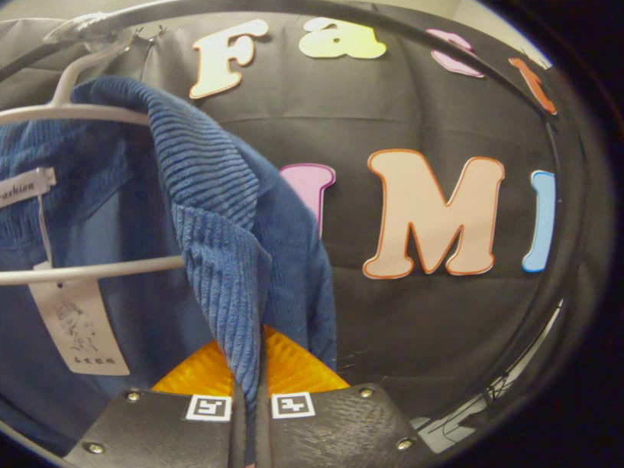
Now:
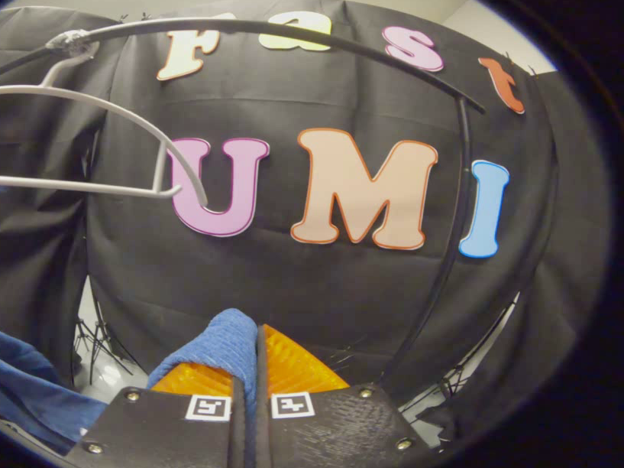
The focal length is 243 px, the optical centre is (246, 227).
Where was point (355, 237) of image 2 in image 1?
[429, 267]
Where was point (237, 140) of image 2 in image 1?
[296, 166]
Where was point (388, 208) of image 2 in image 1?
[462, 233]
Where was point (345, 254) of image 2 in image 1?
[416, 286]
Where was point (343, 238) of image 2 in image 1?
[417, 270]
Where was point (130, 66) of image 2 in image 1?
[157, 84]
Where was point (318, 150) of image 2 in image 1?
[391, 174]
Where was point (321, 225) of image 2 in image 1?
[396, 258]
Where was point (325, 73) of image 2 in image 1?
[382, 84]
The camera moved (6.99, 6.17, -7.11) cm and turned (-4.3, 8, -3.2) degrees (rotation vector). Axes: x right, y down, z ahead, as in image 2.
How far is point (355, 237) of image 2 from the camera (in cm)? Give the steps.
Match in image 1: (429, 267)
Lens distortion: too large to triangulate
Estimated depth ≈ 54.3 cm
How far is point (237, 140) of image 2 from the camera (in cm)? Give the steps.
Match in image 1: (296, 166)
Lens distortion: too large to triangulate
Estimated depth ≈ 55.6 cm
